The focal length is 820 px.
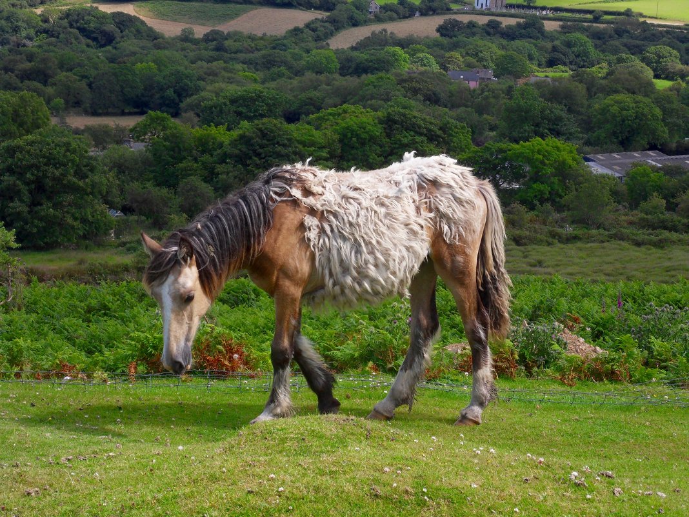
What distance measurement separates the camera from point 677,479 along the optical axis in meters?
8.35

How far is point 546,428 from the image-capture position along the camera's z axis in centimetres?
1035

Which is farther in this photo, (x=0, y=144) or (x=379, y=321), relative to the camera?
(x=0, y=144)

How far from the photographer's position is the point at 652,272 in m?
47.1

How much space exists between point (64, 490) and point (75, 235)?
184 ft

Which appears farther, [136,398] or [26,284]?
[26,284]

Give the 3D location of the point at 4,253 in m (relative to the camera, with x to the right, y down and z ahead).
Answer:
(-9.19, -0.12, 22.11)

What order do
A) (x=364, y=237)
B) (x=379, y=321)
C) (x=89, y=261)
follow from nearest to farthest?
1. (x=364, y=237)
2. (x=379, y=321)
3. (x=89, y=261)

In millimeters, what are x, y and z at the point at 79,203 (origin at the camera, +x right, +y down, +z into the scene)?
(-19786, -4087, 61000)

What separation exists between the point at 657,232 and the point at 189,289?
194 feet

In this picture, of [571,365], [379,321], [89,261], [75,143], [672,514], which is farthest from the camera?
[75,143]

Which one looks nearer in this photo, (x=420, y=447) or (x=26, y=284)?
(x=420, y=447)

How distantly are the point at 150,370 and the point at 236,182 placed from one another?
60594 millimetres

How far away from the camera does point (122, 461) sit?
313 inches

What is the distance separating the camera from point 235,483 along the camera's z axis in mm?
7156

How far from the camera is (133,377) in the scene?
12.6 metres

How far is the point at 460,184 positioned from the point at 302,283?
2651 mm

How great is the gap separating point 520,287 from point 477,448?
13243mm

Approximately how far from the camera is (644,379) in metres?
13.4

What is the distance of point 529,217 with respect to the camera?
67625 mm

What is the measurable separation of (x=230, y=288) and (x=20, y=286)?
580 cm

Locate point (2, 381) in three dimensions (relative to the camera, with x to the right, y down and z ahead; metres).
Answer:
(-5.12, 1.84, 12.24)

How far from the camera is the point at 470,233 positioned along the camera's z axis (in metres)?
10.7
